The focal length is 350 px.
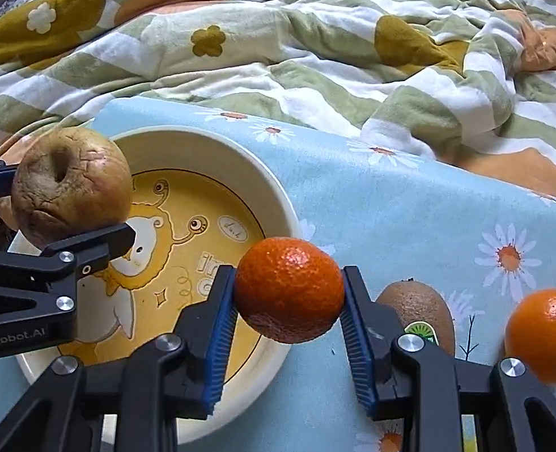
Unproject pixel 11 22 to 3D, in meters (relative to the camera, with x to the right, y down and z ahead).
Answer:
(-0.623, -0.442, 0.516)

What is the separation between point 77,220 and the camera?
0.149 meters

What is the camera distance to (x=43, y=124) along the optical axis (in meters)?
0.553

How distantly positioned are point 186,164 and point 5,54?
28.30 inches

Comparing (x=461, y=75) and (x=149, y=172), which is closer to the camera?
(x=149, y=172)

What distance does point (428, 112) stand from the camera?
38.7 cm

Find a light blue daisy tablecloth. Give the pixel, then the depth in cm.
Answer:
(455, 199), 22.1 cm

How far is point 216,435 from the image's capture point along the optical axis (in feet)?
0.567

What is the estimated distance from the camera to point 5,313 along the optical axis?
0.302ft

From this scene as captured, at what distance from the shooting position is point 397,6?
0.617 m

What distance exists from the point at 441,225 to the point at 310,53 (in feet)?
1.487

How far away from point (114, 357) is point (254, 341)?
0.297 feet

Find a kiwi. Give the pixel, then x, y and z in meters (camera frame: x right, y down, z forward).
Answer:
[418,307], at (0.070, 0.042, 0.162)

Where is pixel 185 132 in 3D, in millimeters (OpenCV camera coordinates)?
(-62, -60, 218)

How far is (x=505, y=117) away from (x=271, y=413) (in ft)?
1.733

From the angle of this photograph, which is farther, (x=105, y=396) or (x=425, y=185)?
(x=425, y=185)

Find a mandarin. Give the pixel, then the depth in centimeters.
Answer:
[289, 290], 9.9 centimeters

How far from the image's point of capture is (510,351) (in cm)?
15.5

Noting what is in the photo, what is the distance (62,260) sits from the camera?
12.6 centimetres

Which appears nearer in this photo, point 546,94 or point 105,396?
point 105,396

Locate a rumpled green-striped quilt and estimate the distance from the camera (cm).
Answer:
[285,29], 54.1 cm
